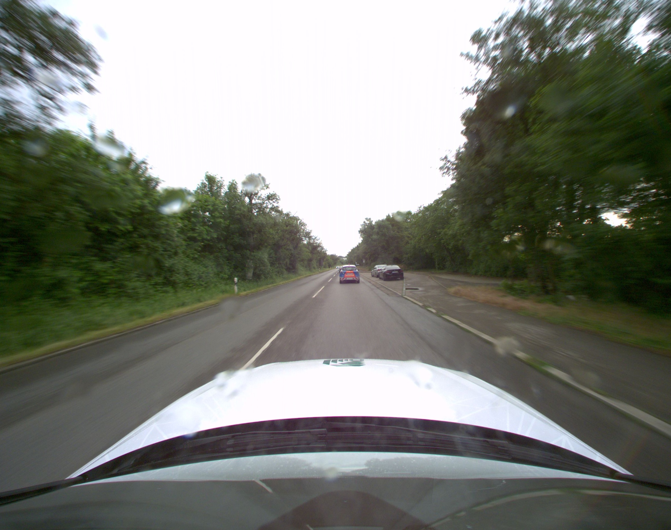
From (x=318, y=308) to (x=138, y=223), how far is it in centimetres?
1042

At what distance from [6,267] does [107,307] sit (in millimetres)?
2711

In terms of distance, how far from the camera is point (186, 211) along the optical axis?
59.1 feet

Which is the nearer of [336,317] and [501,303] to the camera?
[336,317]

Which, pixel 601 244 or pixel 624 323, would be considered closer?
pixel 624 323

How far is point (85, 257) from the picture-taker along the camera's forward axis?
10842mm

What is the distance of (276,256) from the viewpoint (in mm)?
32996

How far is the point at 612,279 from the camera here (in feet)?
22.9

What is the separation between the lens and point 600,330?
16.2 feet

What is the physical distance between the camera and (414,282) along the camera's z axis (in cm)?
1843

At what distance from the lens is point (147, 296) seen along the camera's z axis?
11850mm

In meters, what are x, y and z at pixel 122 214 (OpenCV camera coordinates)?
(-9.68, -2.14, 11.14)

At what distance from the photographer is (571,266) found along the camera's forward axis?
6.87m

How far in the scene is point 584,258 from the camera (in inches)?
261

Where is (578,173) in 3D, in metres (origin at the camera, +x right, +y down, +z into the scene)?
(4.68, -1.75, 4.93)

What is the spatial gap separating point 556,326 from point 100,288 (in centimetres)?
1515

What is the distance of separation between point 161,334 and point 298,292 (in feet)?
30.7

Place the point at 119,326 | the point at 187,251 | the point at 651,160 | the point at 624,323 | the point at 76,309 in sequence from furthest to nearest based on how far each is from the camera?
1. the point at 187,251
2. the point at 76,309
3. the point at 119,326
4. the point at 624,323
5. the point at 651,160

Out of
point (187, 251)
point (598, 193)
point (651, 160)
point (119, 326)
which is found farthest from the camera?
point (187, 251)

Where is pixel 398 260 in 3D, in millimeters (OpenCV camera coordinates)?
(12204, -553, 52876)

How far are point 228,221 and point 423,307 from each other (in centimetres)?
1849

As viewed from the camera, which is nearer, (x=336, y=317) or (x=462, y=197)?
(x=336, y=317)

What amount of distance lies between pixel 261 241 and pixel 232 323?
17.7 meters
